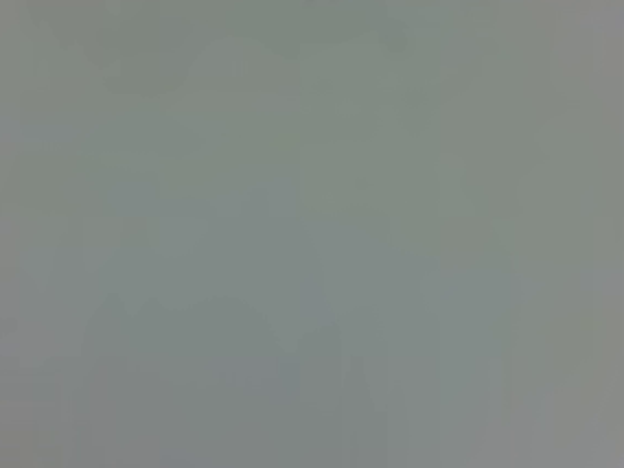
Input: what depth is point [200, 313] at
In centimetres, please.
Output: ~37.2 centimetres
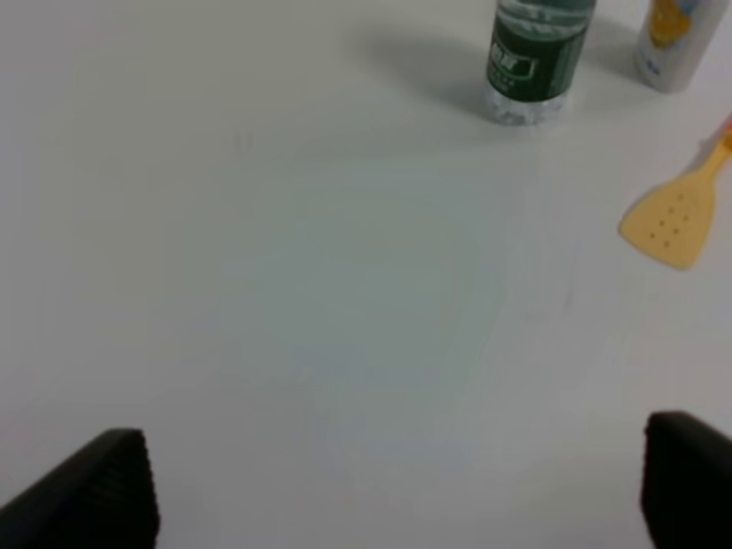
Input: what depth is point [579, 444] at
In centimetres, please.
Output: ~35.2 centimetres
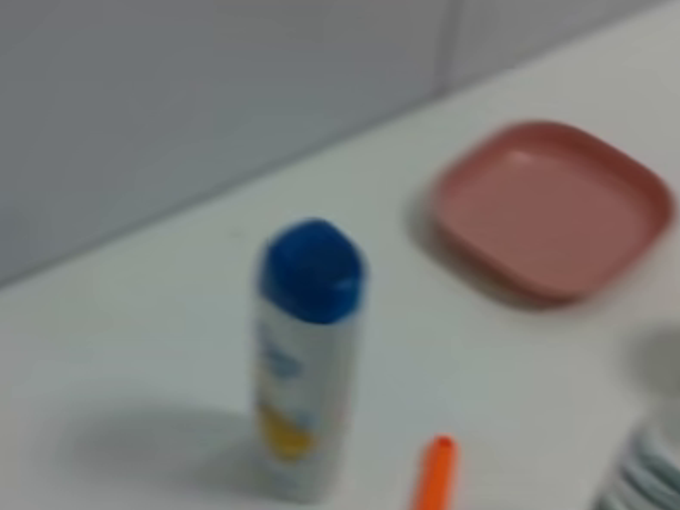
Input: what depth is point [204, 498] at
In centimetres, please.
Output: ~48.0 centimetres
